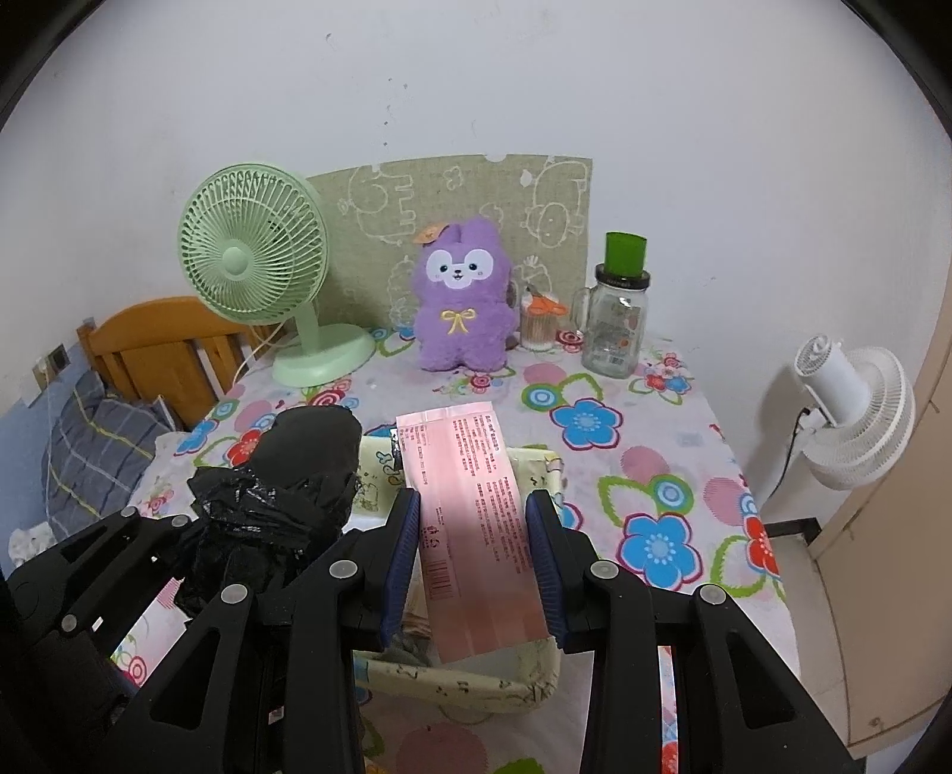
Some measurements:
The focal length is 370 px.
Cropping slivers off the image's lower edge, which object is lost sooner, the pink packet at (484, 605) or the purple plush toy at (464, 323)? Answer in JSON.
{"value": "the pink packet"}
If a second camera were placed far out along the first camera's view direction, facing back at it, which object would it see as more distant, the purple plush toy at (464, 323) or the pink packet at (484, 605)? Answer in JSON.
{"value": "the pink packet"}
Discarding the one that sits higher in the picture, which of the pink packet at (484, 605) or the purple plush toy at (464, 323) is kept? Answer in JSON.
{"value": "the pink packet"}
